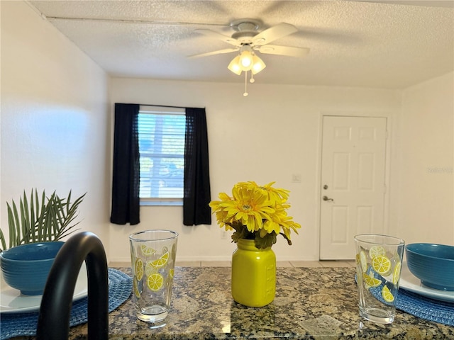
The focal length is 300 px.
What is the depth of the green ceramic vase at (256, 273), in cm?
78.1
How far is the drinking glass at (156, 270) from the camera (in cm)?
71.5
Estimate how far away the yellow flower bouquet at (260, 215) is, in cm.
76.6
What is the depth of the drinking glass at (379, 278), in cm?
71.5
